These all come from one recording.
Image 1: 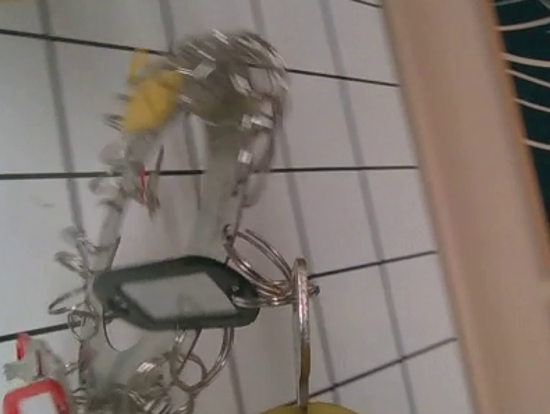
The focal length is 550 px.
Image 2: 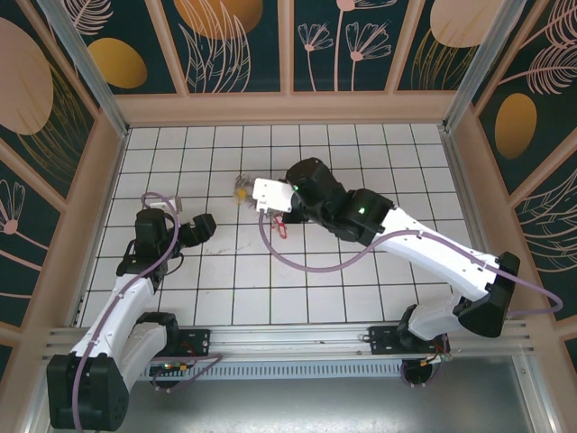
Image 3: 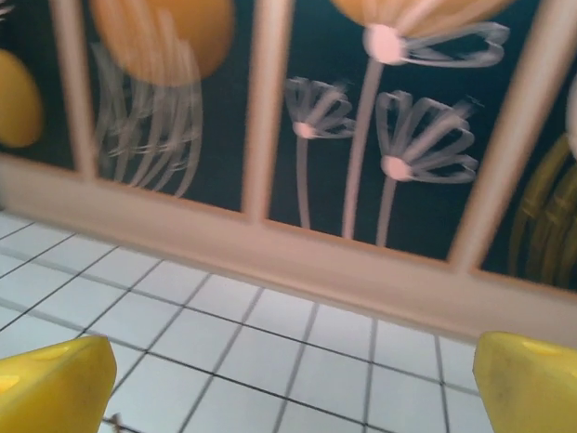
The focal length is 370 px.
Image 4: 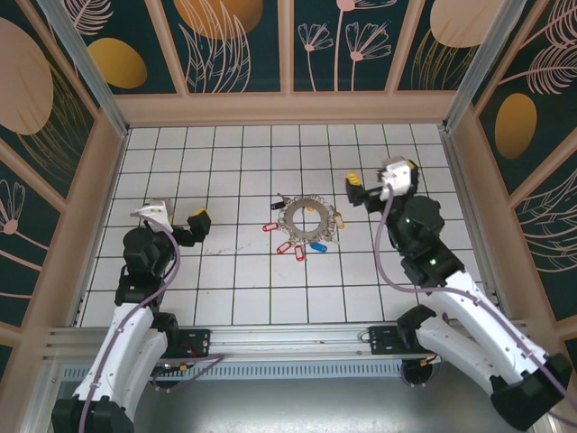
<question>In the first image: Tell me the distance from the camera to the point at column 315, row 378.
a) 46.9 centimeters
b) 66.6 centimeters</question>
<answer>a</answer>
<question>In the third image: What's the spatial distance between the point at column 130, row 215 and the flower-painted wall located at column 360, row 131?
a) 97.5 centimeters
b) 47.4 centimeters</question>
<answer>b</answer>
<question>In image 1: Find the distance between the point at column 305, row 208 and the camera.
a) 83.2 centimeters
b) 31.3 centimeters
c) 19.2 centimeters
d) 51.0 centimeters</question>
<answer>d</answer>
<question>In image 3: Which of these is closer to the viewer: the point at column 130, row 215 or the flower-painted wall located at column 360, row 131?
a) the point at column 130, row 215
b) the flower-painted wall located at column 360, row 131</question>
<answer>b</answer>
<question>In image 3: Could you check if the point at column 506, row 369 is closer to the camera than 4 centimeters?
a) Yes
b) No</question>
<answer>b</answer>
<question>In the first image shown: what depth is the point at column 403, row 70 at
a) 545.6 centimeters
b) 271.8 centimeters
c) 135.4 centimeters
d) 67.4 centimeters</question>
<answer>d</answer>
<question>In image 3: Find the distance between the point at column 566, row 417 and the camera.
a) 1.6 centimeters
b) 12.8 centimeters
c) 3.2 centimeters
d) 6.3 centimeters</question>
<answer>d</answer>
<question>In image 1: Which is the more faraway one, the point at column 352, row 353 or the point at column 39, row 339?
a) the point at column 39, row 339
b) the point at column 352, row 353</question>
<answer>b</answer>
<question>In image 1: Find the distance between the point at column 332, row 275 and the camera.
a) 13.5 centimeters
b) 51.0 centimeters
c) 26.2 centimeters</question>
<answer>b</answer>
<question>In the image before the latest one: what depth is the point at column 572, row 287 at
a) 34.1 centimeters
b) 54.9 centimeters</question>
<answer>b</answer>
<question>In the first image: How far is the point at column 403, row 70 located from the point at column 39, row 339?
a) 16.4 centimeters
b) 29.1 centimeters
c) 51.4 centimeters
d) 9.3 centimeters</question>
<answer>c</answer>
